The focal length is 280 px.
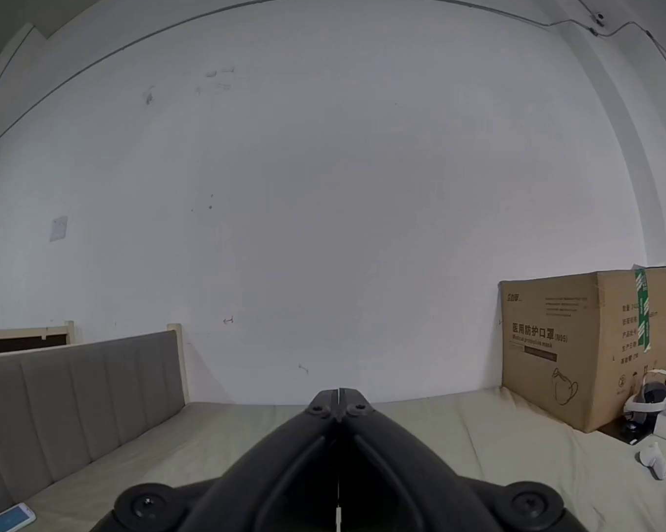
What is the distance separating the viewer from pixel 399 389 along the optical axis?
44.23 inches

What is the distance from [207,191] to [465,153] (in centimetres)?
130.7

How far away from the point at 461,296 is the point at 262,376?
0.962 metres

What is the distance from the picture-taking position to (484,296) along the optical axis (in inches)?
45.64

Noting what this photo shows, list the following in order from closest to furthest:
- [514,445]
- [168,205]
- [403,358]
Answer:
[514,445]
[403,358]
[168,205]

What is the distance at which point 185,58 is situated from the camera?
141.5 centimetres

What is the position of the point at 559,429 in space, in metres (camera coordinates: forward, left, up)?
(0.574, -0.710, -0.506)

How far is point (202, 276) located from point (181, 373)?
47.0cm

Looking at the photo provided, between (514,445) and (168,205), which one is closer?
(514,445)

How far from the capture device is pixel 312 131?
1283 mm

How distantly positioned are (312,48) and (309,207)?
1081 mm

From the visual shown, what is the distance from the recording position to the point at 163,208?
126.9cm

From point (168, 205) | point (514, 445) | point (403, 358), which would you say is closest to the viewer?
point (514, 445)

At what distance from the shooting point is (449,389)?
1.113 metres

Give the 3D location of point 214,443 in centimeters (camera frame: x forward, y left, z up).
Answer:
(74.0, 39.4, -58.1)

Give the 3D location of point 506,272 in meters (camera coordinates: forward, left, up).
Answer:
(1.167, -0.832, -0.026)

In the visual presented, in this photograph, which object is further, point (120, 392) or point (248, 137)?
point (248, 137)

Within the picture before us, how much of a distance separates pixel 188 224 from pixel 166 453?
102.0cm

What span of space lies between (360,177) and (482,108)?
0.870m

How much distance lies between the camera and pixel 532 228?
3.890ft

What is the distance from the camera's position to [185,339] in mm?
1186

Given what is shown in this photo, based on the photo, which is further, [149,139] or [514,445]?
[149,139]

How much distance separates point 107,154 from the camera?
133.8 centimetres
